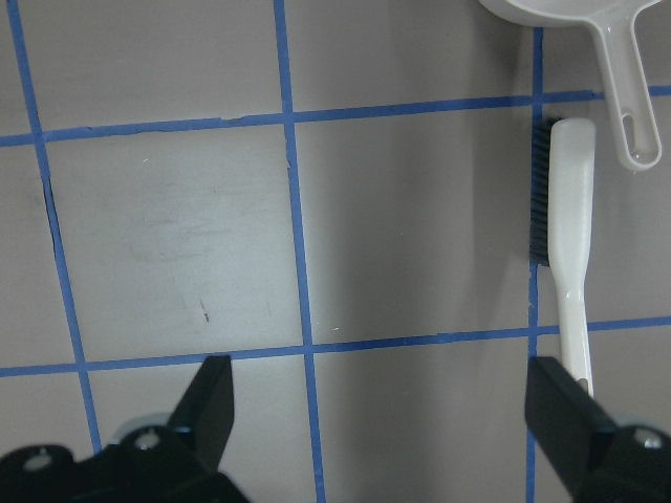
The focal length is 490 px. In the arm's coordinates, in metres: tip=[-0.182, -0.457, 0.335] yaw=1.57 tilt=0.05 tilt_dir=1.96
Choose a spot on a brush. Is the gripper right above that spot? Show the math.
Brush: at (564, 141)
Where the gripper would land: (348, 224)
Offset right in the picture: about 0.187 m
Offset up in the picture: about 0.077 m
Picture right, in the arm's axes = (cos(yaw), sin(yaw)) = (cos(1.57), sin(1.57)) = (0.001, 1.000)
Picture up, in the arm's axes = (-sin(yaw), cos(yaw)) = (-1.000, 0.001)
Move = offset right * picture right + offset up * picture up = 0.187 * (0.001, 1.000) + 0.077 * (-1.000, 0.001) = (-0.077, 0.187) m
Target = tip + move = (-0.182, -0.457) + (-0.077, 0.187) = (-0.259, -0.270) m
Distance to move = sqrt((-0.077)^2 + 0.187^2) = 0.202 m
Lined up (within 0.02 m)? 0.202 >= 0.02, so no
